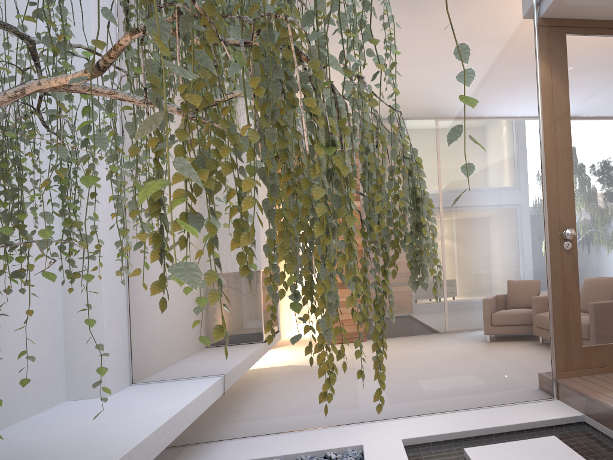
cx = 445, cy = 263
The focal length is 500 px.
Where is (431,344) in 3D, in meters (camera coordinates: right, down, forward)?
(-0.10, 0.52, 3.25)

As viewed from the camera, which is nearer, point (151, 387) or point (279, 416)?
point (151, 387)

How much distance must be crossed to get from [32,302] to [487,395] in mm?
2503

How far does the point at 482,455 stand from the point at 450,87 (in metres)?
2.27

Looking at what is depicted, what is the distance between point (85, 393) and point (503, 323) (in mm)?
2371

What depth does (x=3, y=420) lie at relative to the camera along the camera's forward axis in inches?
82.7

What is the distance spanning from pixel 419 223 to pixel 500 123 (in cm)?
238

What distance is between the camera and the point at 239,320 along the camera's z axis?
9.90ft

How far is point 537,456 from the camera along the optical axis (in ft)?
7.95

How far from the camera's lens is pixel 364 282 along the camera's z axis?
48.4 inches

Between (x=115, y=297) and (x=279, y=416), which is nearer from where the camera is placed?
(x=115, y=297)

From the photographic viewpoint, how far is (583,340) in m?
3.46

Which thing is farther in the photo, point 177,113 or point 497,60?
point 497,60

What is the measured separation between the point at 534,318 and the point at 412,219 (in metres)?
2.31

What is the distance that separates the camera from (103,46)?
2.83 ft

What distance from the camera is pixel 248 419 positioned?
3.02 meters

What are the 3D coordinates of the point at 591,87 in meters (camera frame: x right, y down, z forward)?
(0.98, -1.23, 3.51)

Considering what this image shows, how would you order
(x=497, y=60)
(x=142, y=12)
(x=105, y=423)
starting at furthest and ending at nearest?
(x=497, y=60) → (x=105, y=423) → (x=142, y=12)

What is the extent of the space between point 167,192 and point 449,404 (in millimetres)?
2166

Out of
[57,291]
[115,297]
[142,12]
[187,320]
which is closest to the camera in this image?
[142,12]

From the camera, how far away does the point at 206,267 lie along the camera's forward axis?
2989 millimetres

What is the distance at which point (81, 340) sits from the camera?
2.59 meters

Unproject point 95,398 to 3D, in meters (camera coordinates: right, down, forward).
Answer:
(-1.81, 0.69, 2.60)
